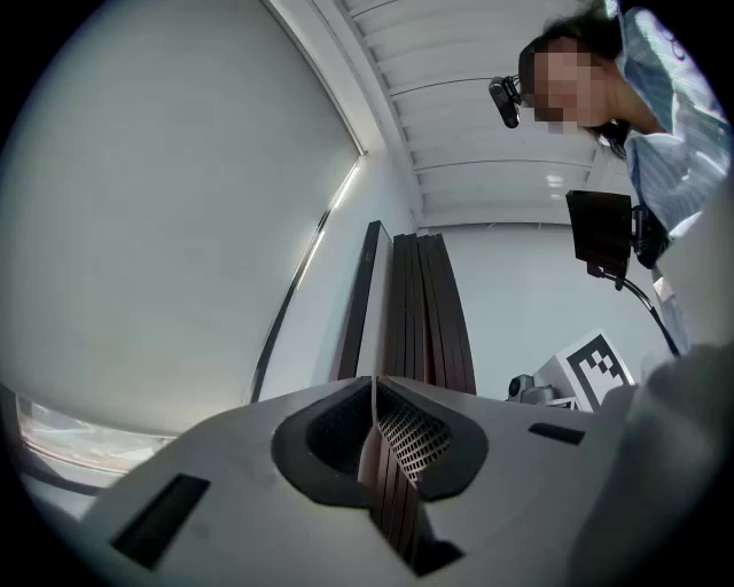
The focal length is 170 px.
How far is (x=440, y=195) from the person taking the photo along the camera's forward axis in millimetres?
1684

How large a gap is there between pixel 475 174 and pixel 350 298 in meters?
1.74

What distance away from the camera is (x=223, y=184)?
0.45 m

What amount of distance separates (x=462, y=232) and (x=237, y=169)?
2.14 metres

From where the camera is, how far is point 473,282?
1.56 meters

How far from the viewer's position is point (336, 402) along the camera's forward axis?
7.0 cm

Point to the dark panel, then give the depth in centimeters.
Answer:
(424,310), 66.5 centimeters

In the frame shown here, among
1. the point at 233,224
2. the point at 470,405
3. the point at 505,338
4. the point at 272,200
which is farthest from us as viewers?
the point at 505,338

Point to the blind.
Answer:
(173, 229)

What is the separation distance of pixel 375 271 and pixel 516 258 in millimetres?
1663

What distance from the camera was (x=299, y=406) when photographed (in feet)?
0.21

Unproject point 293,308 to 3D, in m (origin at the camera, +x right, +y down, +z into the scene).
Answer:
(-0.324, 0.071, 0.696)

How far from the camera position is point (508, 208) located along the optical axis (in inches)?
58.52

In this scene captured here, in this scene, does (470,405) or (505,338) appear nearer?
(470,405)

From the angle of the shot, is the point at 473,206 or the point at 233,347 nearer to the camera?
the point at 233,347

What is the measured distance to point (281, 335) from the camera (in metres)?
0.65

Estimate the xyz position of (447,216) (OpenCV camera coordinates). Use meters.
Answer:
(0.922, -0.902, 1.848)

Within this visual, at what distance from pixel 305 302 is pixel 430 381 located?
1.831ft

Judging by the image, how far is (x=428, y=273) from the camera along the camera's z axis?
71.5 cm
